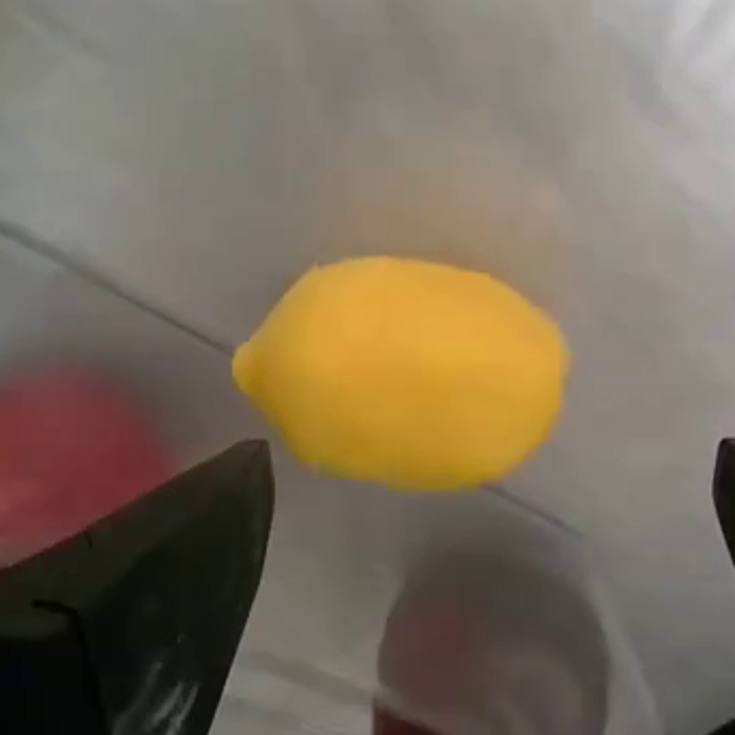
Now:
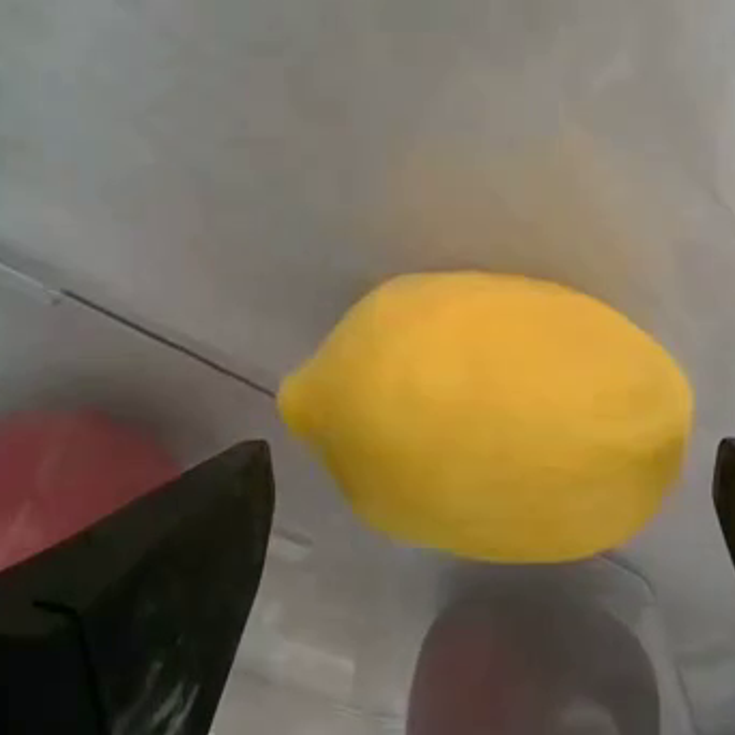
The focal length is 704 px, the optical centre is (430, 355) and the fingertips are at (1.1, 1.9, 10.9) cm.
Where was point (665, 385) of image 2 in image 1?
[545, 347]
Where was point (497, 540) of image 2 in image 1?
[409, 468]
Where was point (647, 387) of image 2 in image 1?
[531, 350]
